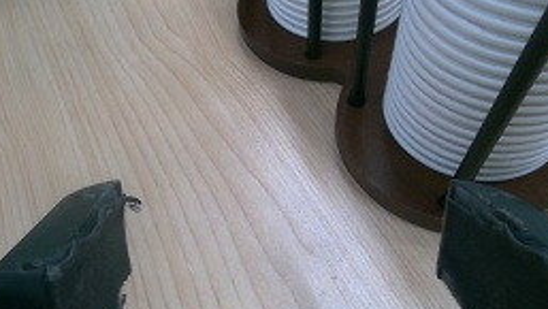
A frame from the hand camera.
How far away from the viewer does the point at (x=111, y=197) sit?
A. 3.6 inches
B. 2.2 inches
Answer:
A.
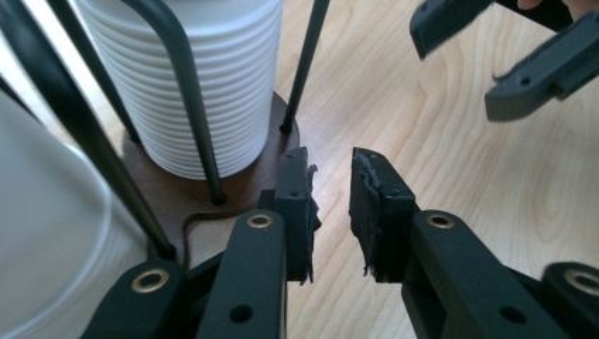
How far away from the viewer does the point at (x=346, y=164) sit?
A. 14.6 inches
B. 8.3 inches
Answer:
B.
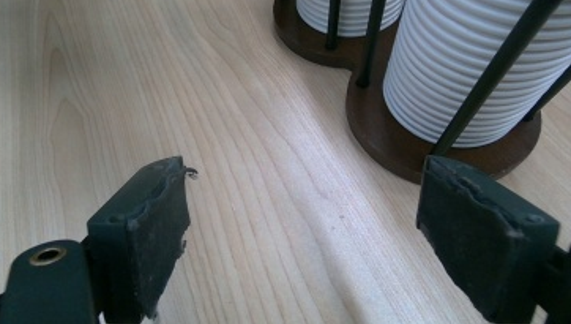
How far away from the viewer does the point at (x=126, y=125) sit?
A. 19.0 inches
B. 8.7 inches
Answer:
B.
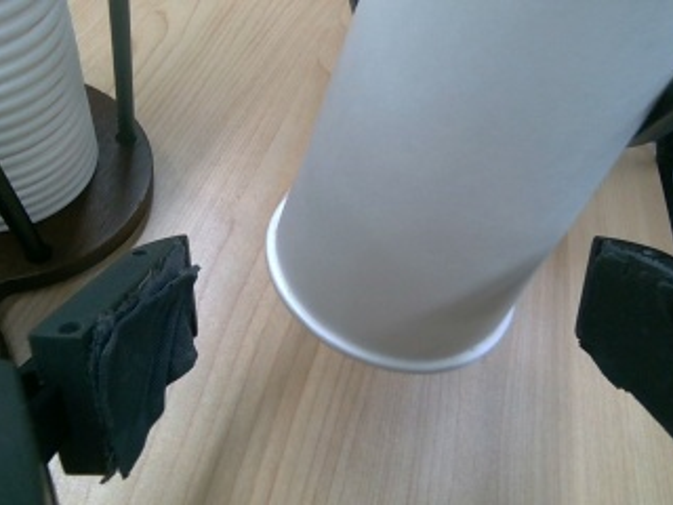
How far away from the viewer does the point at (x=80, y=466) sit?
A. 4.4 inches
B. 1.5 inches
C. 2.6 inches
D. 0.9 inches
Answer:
C.
